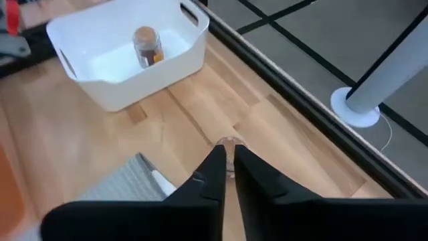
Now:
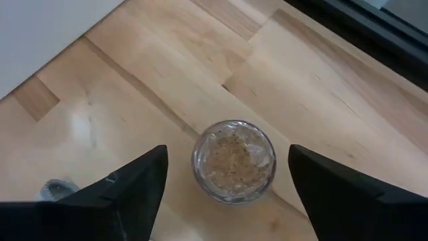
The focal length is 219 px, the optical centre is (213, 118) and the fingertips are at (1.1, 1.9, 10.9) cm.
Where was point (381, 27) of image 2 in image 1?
[317, 113]
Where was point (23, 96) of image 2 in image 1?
[130, 111]
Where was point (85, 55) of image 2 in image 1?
[165, 97]
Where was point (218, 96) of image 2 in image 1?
[229, 131]
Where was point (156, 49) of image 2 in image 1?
[202, 102]
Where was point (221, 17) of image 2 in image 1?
[239, 92]
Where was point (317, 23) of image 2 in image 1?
[290, 105]
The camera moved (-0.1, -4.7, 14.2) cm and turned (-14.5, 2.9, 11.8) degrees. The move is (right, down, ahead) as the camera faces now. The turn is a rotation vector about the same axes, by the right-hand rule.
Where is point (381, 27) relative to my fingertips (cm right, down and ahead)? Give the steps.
In image 1: (317, 113)
Lens distortion: small
Corrected for the turn = (317, 113) rotated by (14.5, -2.9, -11.8) degrees = (300, 36)
Disparity in x = 300 - 381 = -81 px
Pixels from centre = 300 - 213 = 87 px
Depth = (focal length * move right - pixels from centre * move ahead) / disparity = (219 * (-0.1) - 87 * 14.2) / (-81) = (-21.9 - 1235.4) / (-81) = -1257.3 / (-81) = 15.5 cm
Right of the camera: about 12.1 cm
Down from the camera: about -6.6 cm
From the fingertips = (right, down, depth) - fingertips = (12.1, -6.6, 15.5) - (1.1, 1.9, 10.9) = (11.0, -8.5, 4.6) cm
Between the fingers? no
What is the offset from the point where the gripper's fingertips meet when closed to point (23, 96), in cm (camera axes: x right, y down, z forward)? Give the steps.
In image 1: (130, 111)
Lens distortion: small
Corrected for the turn = (130, 111) rotated by (14.5, -2.9, -11.8) degrees = (109, 73)
Disparity in x = 109 - 23 = 86 px
Pixels from centre = 109 - 213 = -104 px
Depth = (focal length * move right - pixels from centre * move ahead) / disparity = (219 * (-0.1) - (-104) * 14.2) / 86 = (-21.9 - (-1476.8)) / 86 = 1454.9 / 86 = 16.9 cm
Right of the camera: about -14.9 cm
Down from the camera: about -1.8 cm
From the fingertips = (right, down, depth) - fingertips = (-14.9, -1.8, 16.9) - (1.1, 1.9, 10.9) = (-16.0, -3.7, 6.0) cm
Between the fingers? no
